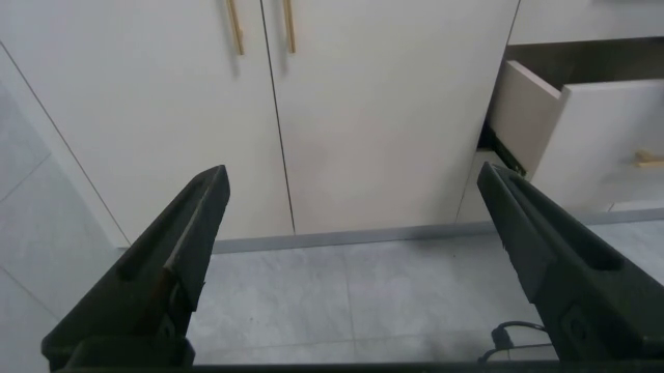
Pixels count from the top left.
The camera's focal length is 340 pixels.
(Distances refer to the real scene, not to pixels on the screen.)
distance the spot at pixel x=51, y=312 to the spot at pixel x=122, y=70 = 44.9 centimetres.
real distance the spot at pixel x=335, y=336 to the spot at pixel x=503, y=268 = 46.7 centimetres.
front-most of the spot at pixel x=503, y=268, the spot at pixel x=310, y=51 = The spot at pixel x=310, y=51.
